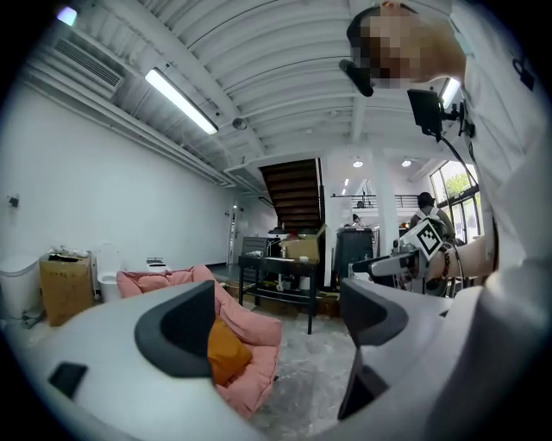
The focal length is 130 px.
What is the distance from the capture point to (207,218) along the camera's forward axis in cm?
308.7

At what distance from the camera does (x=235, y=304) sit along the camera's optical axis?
2.542ft

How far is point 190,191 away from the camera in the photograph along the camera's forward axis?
8.548 feet

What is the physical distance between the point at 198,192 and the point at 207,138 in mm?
1297

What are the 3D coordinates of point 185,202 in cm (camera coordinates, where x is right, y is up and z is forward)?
(-199.9, 31.9, 251.3)

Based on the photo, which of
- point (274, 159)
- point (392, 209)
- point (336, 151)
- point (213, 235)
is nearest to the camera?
point (392, 209)

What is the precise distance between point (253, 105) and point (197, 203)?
238.9 cm

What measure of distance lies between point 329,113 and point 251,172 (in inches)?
81.23

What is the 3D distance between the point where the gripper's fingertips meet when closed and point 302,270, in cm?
142.4

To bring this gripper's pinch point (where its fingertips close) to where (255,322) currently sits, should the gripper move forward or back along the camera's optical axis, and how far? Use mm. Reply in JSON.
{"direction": "forward", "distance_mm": 558}

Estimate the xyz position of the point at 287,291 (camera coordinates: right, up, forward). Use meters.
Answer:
(0.151, -1.087, 1.754)

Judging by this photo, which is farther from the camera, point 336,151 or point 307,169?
point 307,169

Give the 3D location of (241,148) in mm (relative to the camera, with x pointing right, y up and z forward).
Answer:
(-759, 1447, 2504)

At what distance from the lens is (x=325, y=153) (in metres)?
2.141

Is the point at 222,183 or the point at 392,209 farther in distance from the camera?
the point at 222,183

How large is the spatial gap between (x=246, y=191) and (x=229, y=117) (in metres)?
2.898

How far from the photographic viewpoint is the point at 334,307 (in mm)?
1533

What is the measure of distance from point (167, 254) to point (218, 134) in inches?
98.14

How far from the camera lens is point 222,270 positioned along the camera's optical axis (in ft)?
9.594

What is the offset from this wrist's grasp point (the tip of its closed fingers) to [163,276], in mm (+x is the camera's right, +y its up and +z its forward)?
(-677, -298, 474)

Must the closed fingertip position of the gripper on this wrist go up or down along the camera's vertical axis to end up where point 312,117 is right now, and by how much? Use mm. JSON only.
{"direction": "up", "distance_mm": 1595}

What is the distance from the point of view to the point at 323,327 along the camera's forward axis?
1.301 metres

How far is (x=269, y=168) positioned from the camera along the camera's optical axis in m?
2.855

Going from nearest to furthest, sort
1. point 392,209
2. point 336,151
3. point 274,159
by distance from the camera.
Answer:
1. point 392,209
2. point 336,151
3. point 274,159

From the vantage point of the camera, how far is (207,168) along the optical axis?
8.300 feet

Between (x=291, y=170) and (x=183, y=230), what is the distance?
2716mm

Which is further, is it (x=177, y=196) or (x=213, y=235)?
(x=213, y=235)
